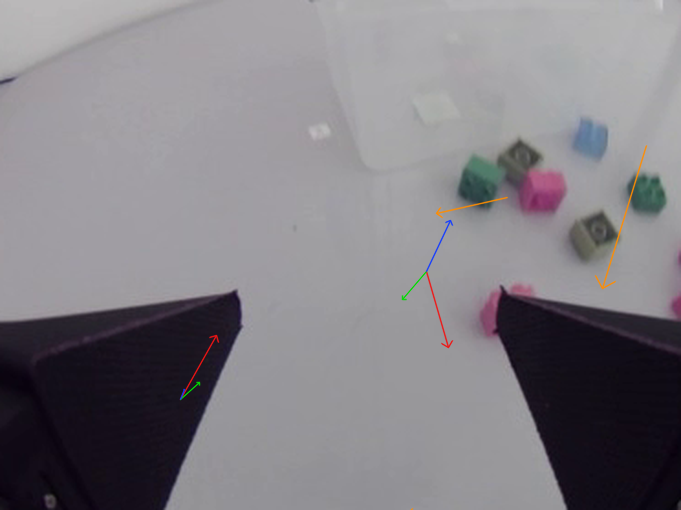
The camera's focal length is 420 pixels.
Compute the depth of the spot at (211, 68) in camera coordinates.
0.449 m

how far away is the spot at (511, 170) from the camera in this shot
0.326 m

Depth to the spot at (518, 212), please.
0.321 m

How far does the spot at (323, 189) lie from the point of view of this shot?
0.346 m

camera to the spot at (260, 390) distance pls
0.267 m

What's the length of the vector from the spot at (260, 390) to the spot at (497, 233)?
0.214 m

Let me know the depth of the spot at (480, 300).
0.288 m

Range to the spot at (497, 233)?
0.314 m

